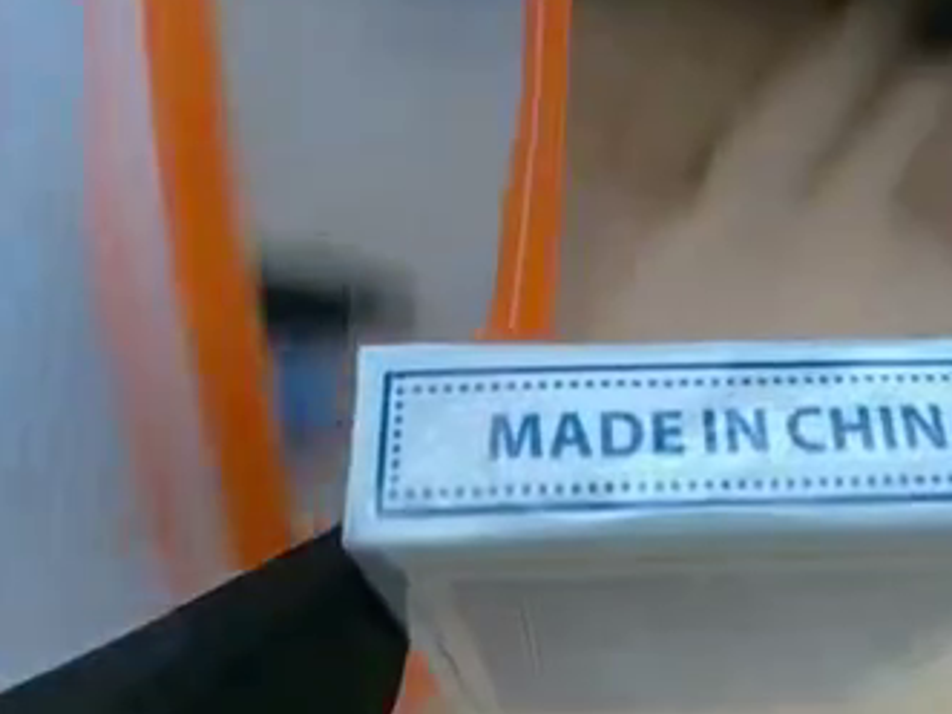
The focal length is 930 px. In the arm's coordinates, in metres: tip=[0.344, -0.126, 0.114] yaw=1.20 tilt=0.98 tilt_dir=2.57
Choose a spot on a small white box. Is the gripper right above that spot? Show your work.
Small white box: pixel (734, 516)
Where the gripper would land: (683, 557)
Error right in the picture ≈ -0.008 m (as if seen from straight overhead; perspective puts the point's pixel right of the landing spot)
Error up in the picture ≈ -0.012 m (as if seen from straight overhead; perspective puts the point's pixel above the landing spot)
Picture right, in the arm's axes = (cos(yaw), sin(yaw)) = (cos(1.20), sin(1.20)) = (0.362, 0.932)
Picture up, in the arm's axes = (-sin(yaw), cos(yaw)) = (-0.932, 0.362)
Move = error right × picture right + error up × picture up = -0.008 × (0.362, 0.932) + (-0.012) × (-0.932, 0.362) = (0.008, -0.012) m
New position = tip + move = (0.344, -0.126) + (0.008, -0.012) = (0.352, -0.138) m
Distance to move = √(0.008² + (-0.012)²) = 0.014 m
Lined up (within 0.02 m)? 0.014 < 0.02, so yes
